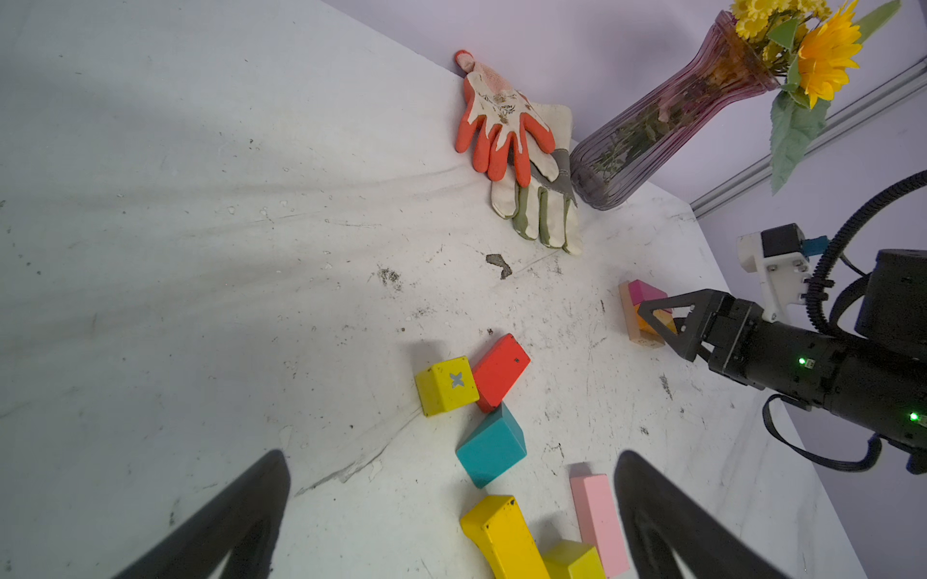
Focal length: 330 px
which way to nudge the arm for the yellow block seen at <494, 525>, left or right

right

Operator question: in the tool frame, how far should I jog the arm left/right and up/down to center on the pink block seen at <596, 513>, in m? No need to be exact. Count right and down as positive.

(+0.11, +0.17)

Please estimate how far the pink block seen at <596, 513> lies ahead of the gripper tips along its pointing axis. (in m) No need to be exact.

0.09

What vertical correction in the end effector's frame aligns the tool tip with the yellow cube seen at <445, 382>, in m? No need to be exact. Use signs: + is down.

+0.06

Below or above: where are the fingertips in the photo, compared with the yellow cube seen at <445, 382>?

below

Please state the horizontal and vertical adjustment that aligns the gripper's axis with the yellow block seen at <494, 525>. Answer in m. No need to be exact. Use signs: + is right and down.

(+0.02, +0.12)

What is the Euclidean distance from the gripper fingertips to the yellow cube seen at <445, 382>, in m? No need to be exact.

0.12

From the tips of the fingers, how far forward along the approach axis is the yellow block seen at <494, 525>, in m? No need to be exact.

0.05

